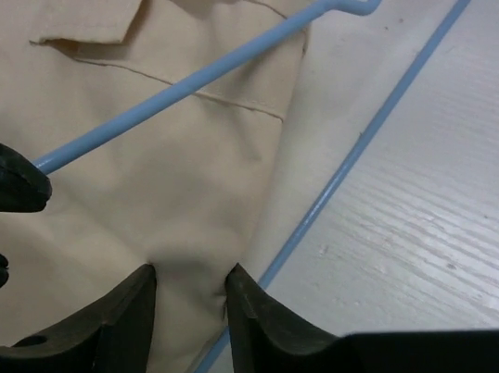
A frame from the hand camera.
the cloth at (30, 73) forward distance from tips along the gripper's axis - 81 millimetres
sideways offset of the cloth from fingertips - Left: 75 millimetres
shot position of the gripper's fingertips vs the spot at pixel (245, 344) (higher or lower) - Higher
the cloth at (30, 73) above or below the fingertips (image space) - Above
